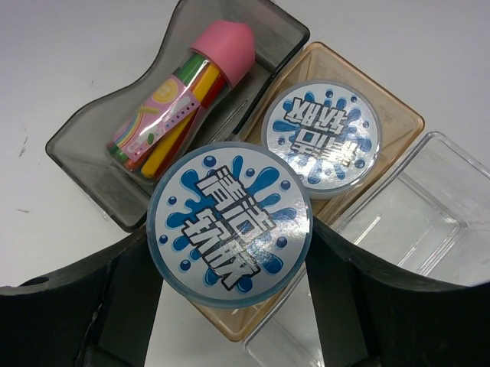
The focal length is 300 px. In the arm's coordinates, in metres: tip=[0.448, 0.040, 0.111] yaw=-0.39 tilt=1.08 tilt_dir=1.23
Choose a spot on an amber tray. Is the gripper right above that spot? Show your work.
Amber tray: at (402, 123)
Where the gripper would land: (235, 224)
Error right in the image ≈ 0.091 m
Error up in the image ≈ 0.055 m
Image right, in the arm's axes = (cos(yaw), sin(yaw)) = (cos(-0.39), sin(-0.39)) = (0.925, -0.380)
Image up, in the arm's axes = (-sin(yaw), cos(yaw)) = (0.380, 0.925)
Move = error right × image right + error up × image up = 0.091 × (0.925, -0.380) + 0.055 × (0.380, 0.925) = (0.105, 0.016) m
Goal = tip + move = (0.448, 0.040) + (0.105, 0.016) = (0.553, 0.056) m
Distance to move = √(0.105² + 0.016²) = 0.106 m
Lined up (within 0.02 m)? 0.106 ≥ 0.02, so no
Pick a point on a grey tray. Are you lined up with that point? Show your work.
Grey tray: at (77, 149)
Where the gripper would land: (235, 224)
Error right in the image ≈ -0.103 m
Error up in the image ≈ 0.051 m
Image right, in the arm's axes = (cos(yaw), sin(yaw)) = (cos(-0.39), sin(-0.39)) = (0.925, -0.380)
Image up, in the arm's axes = (-sin(yaw), cos(yaw)) = (0.380, 0.925)
Move = error right × image right + error up × image up = -0.103 × (0.925, -0.380) + 0.051 × (0.380, 0.925) = (-0.076, 0.086) m
Goal = tip + move = (0.448, 0.040) + (-0.076, 0.086) = (0.372, 0.126) m
Distance to move = √((-0.076)² + 0.086²) = 0.115 m
Lined up (within 0.02 m)? 0.115 ≥ 0.02, so no
